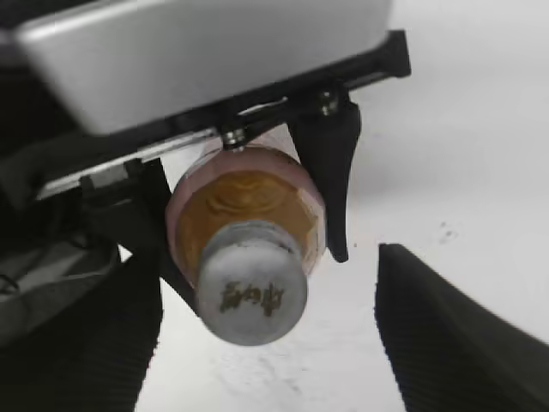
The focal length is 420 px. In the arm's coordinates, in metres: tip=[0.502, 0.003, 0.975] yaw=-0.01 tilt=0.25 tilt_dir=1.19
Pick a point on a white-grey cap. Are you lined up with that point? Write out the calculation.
White-grey cap: at (250, 284)
Where the gripper would land: (272, 278)
Offset right in the image ≈ -0.007 m
Offset up in the image ≈ 0.005 m
Image right, in the arm's axes = (cos(yaw), sin(yaw)) = (cos(-0.01), sin(-0.01)) = (1.000, -0.010)
Image up, in the arm's axes = (-sin(yaw), cos(yaw)) = (0.010, 1.000)
Move = offset right × image right + offset up × image up = -0.007 × (1.000, -0.010) + 0.005 × (0.010, 1.000) = (-0.007, 0.005) m
New position = tip + move = (0.502, 0.003) + (-0.007, 0.005) = (0.495, 0.008) m
Length of the move = √((-0.007)² + 0.005²) = 0.009 m
Lined up (within 0.02 m)? 0.009 < 0.02, so yes
